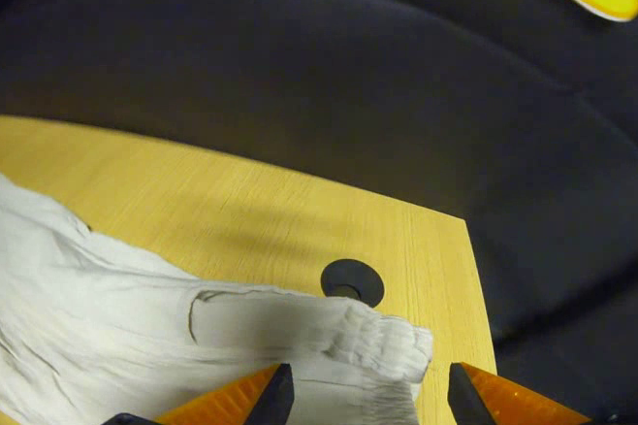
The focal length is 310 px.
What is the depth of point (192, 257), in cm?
22.9
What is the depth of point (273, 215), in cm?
29.6
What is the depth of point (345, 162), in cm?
34.1
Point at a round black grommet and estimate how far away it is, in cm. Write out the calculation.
Location: (351, 280)
Edges: (322, 273), (383, 288)
Span in the image = sqrt((383 - 322)^2 + (288 - 273)^2) = 63 px
True span: about 5.5 cm
Depth = focal length * true span / span in the image = 310 * 5.5 / 63 = 27.1 cm
